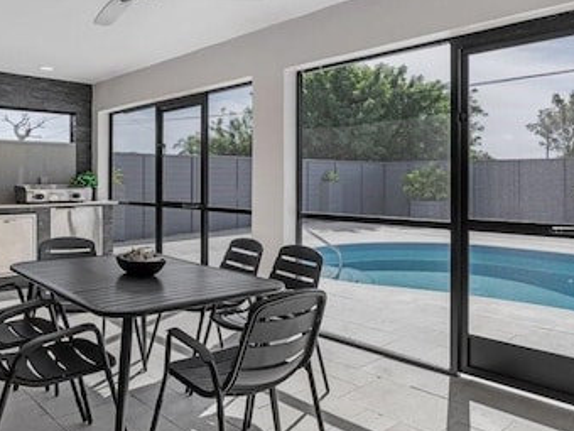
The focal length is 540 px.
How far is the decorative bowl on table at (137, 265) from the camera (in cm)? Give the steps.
Edge pixels: (118, 266), (165, 259)
True span ≈ 26.4 cm
Span in the image = √((165 − 118)² + (266 − 259)²) = 48 px
Distance = focal length × true span ÷ span in the image = 540 × 26.4 ÷ 48 = 297.0 cm
